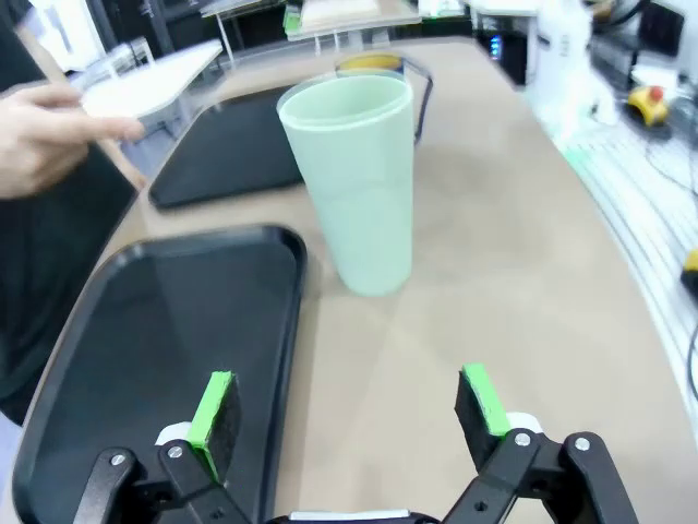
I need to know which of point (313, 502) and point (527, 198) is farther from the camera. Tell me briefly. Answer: Point (527, 198), by depth.
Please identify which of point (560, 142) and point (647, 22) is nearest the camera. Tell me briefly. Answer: It looks like point (560, 142) is nearer.
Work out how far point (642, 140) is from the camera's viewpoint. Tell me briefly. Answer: Somewhere near 67.5 cm.
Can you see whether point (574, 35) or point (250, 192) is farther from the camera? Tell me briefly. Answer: Point (574, 35) is the more distant one.
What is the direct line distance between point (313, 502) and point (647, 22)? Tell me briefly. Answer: roughly 326.1 cm
